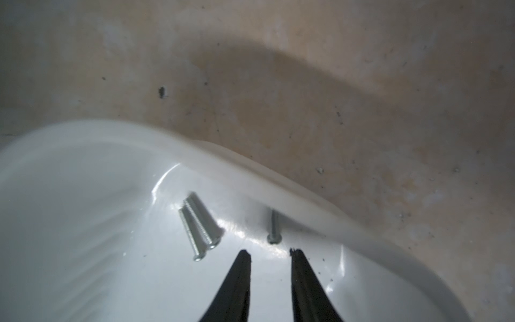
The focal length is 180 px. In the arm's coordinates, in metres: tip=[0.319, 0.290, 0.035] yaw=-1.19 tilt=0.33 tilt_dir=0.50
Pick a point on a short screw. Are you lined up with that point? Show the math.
Short screw: pixel (212, 238)
Spot straight below the gripper: (262, 237)
Error right in the picture ≈ -0.033 m
Error up in the picture ≈ -0.002 m
Picture right, in the arm's axes = (cos(yaw), sin(yaw)) = (cos(-1.19), sin(-1.19)) = (0.372, -0.928)
Picture up, in the arm's axes = (-sin(yaw), cos(yaw)) = (0.928, 0.372)
Move = error right × picture right + error up × picture up = -0.033 × (0.372, -0.928) + (-0.002) × (0.928, 0.372) = (-0.014, 0.030) m
Goal = tip + move = (0.319, 0.290) + (-0.014, 0.030) = (0.305, 0.320) m
Length of the move = √((-0.014)² + 0.030²) = 0.033 m
Lined up (within 0.02 m)? 0.033 ≥ 0.02, so no
